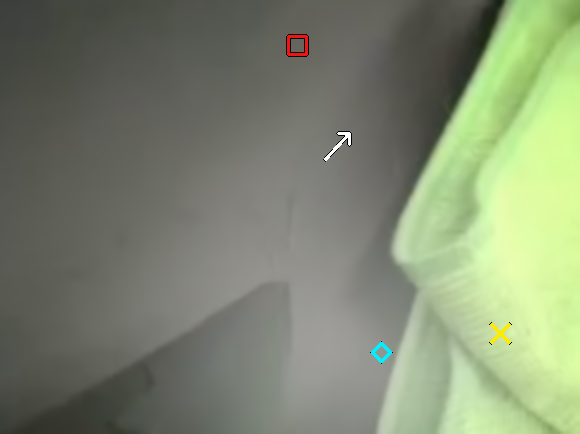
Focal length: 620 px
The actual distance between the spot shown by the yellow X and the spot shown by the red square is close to 4 in.
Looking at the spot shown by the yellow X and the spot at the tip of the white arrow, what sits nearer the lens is the spot shown by the yellow X.
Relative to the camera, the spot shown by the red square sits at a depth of 7 in.
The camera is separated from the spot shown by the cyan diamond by 6 in.
